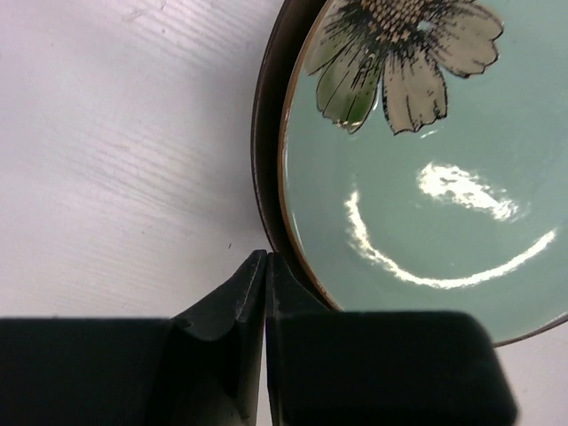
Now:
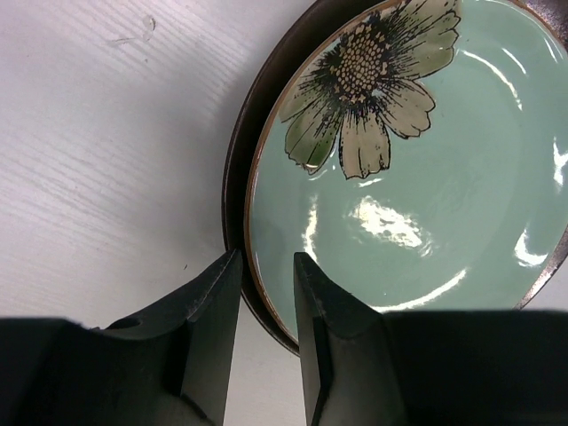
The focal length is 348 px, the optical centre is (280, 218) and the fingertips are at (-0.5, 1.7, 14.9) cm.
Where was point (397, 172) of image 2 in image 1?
[458, 120]
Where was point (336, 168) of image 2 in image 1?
[381, 122]
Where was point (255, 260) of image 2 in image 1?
[296, 233]
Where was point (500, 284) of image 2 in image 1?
out of view
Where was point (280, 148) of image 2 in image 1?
[311, 106]
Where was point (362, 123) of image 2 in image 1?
[408, 66]
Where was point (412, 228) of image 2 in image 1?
[480, 186]
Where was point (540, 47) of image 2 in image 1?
out of view
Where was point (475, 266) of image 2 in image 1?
[565, 227]
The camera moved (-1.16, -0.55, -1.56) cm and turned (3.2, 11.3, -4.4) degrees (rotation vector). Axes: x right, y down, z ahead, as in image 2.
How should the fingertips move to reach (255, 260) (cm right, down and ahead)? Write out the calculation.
Same point in image 1: (296, 233)
Lens distortion: small
Corrected for the turn = (296, 233) rotated by (-3.2, -11.3, 4.4) degrees = (225, 251)
Disparity in x = 225 - 255 = -30 px
Pixels from centre = 225 - 280 = -55 px
Depth = (focal length * move right - pixels from centre * move ahead) / disparity = (348 * (-1.16) - (-55) * (-1.56)) / (-30) = (-403.68 - 85.8) / (-30) = -489.48 / (-30) = 16.3 cm
Right of the camera = (x - centre x) * depth / focal length = (255 - 280) * 16.3 / 348 = -1.2 cm
Down from the camera = (y - centre y) * depth / focal length = (260 - 218) * 16.3 / 348 = 2.0 cm
Offset = (right, down, depth) - fingertips = (-1.2, 2.0, 16.3) - (-0.5, 1.7, 14.9) = (-0.7, 0.3, 1.4) cm
Between the fingers? maybe
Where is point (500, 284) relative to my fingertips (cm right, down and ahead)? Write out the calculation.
Same point in image 1: out of view, so can't triangulate
Depth: about 21.8 cm
Right of the camera: about 14.0 cm
Down from the camera: about 4.2 cm
Offset = (right, down, depth) - fingertips = (14.0, 4.2, 21.8) - (-0.5, 1.7, 14.9) = (14.5, 2.5, 6.9) cm
Between the fingers? no
